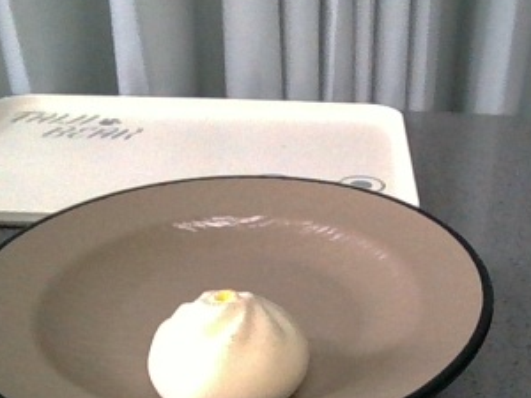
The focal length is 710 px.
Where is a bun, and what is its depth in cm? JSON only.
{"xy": [229, 354], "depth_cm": 23.7}
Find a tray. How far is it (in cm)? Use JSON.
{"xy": [204, 147], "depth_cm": 60.8}
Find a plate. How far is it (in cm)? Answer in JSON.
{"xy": [363, 262], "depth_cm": 35.6}
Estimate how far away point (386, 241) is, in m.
0.355
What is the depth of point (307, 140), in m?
0.620
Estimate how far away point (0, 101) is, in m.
0.697
